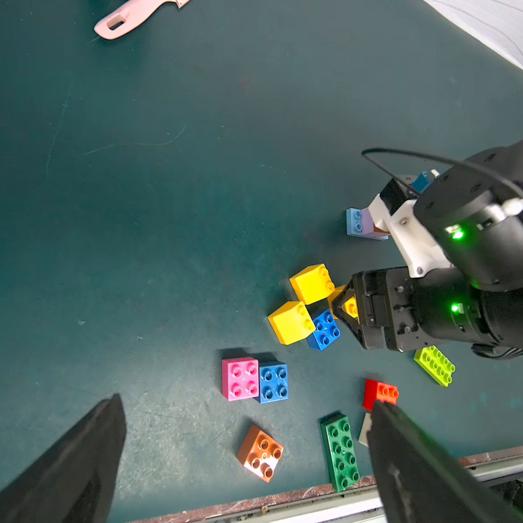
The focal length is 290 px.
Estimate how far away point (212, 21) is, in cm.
32.8
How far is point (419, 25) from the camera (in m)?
0.49
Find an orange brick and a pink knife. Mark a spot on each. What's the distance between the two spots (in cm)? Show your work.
Orange brick: at (259, 454), depth ≈ 27.2 cm
Pink knife: at (123, 20), depth ≈ 28.4 cm
Gap across the image ≈ 40.9 cm
Depth gap = 28.4 - 27.2 = 1.2 cm
Straight-line distance = √(gap across the image² + depth gap²) = √(40.9² + 1.2²) = 40.9 cm
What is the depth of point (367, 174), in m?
0.39
